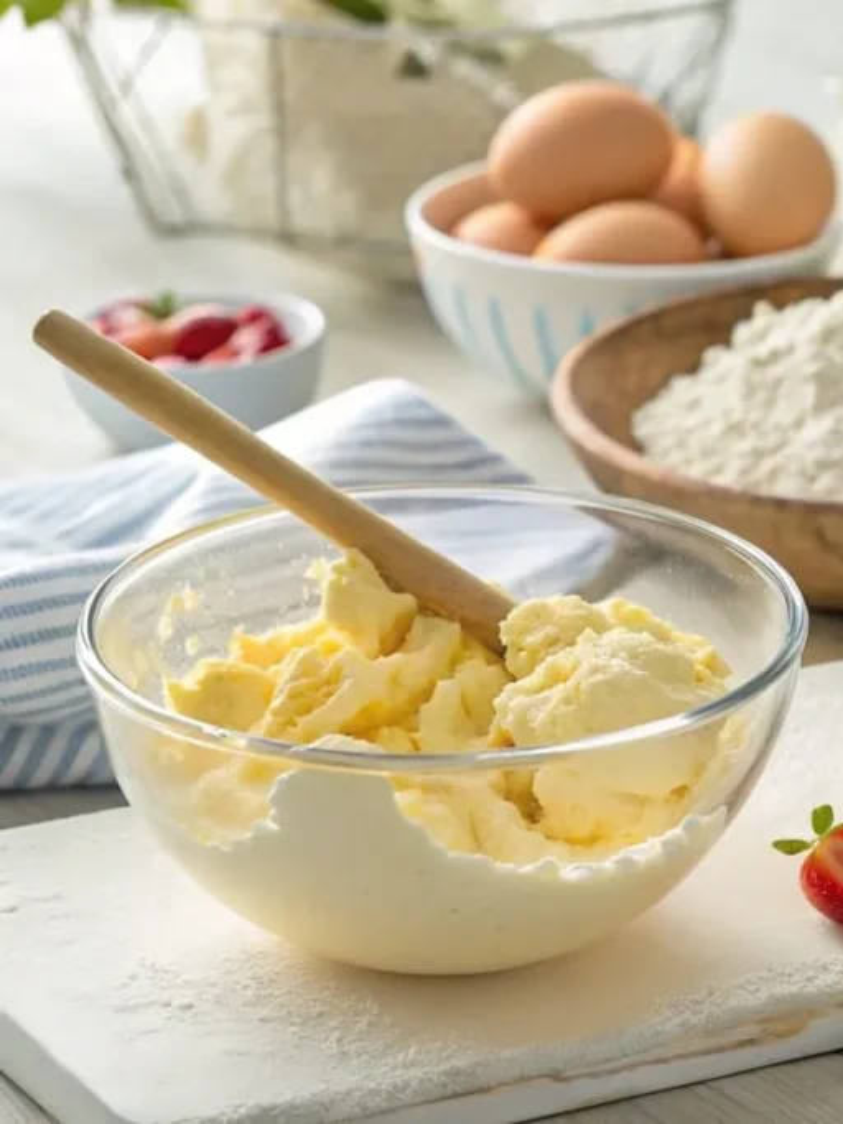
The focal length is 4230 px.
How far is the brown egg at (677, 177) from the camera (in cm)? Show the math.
Endpoints: (681, 135), (682, 217)
Real size ≈ 2.6 cm
Size in pixels = sqrt((682 - 681)^2 + (217 - 135)^2) = 82 px
Distance from the camera = focal length * real size / size in pixels = 4230 * 2.6 / 82 = 134.1 cm
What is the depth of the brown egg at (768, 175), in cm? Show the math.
Endpoints: (765, 111), (765, 255)
Real size ≈ 4.6 cm
Size in pixels = 255 - 111 = 144 px
Distance from the camera = focal length * real size / size in pixels = 4230 * 4.6 / 144 = 135.1 cm
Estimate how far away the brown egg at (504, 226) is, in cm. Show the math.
Endpoints: (462, 218), (542, 241)
Real size ≈ 2.7 cm
Size in pixels = sqrt((542 - 462)^2 + (241 - 218)^2) = 83 px
Distance from the camera = focal length * real size / size in pixels = 4230 * 2.7 / 83 = 137.6 cm
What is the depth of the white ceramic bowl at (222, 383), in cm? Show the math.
Endpoints: (62, 374), (324, 362)
Real size ≈ 8.2 cm
Size in pixels = sqrt((324 - 62)^2 + (374 - 362)^2) = 262 px
Distance from the camera = focal length * real size / size in pixels = 4230 * 8.2 / 262 = 132.4 cm
